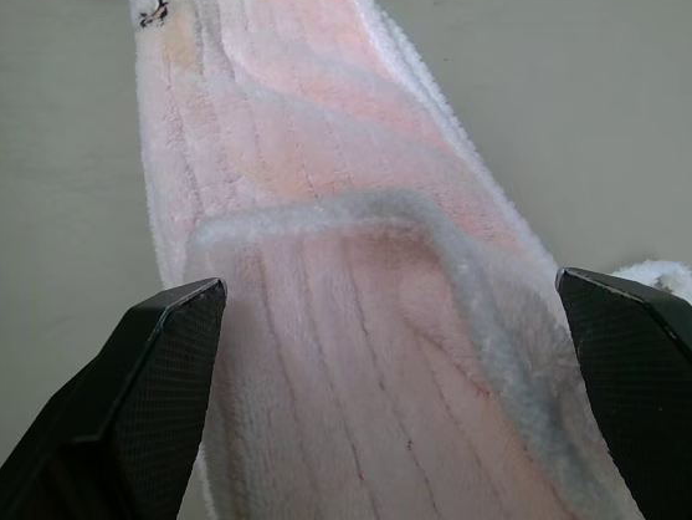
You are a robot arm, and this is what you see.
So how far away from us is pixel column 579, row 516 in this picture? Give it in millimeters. 84 millimeters or so.
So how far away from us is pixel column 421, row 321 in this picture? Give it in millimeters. 105 millimeters or so.
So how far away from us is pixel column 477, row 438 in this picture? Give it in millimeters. 92 millimeters or so.
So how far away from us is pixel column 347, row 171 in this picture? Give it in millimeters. 133 millimeters or so.
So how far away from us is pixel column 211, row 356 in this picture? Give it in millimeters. 87 millimeters or so.
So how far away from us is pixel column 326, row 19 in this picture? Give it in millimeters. 210 millimeters or so.
